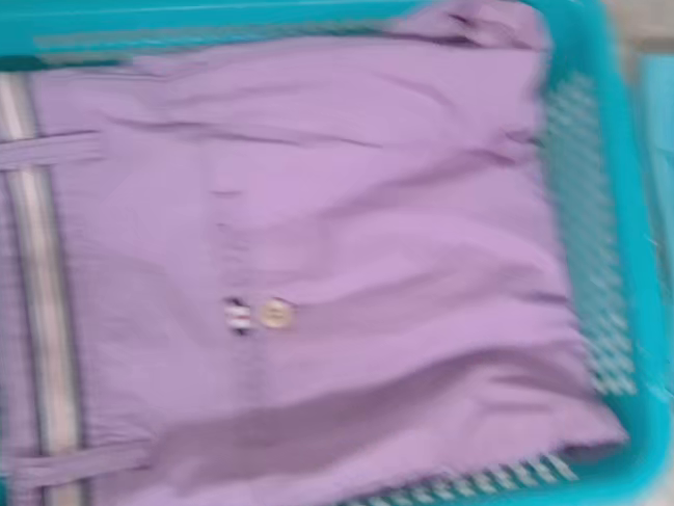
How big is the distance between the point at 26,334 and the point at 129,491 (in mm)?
84

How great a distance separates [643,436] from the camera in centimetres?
33.0

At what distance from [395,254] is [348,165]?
5.0 centimetres

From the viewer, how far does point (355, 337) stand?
1.194 ft

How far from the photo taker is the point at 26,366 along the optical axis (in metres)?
0.362

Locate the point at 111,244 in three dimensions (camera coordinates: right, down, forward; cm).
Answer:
(-10.3, -0.5, 36.9)

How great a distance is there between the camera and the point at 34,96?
1.209 ft

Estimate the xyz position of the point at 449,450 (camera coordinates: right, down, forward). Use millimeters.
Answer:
(56, 89, 338)

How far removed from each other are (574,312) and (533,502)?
98 mm

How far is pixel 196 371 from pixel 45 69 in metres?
0.159

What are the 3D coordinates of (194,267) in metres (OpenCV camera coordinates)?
(-0.065, 0.006, 0.368)

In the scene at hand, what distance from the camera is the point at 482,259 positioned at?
0.366 metres

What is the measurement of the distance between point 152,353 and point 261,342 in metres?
0.050

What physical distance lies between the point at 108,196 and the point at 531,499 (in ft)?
0.800

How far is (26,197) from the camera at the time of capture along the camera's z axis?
368 mm

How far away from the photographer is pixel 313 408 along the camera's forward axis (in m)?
0.360

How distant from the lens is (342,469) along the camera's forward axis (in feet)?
1.094

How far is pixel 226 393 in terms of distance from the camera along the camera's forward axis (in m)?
0.364
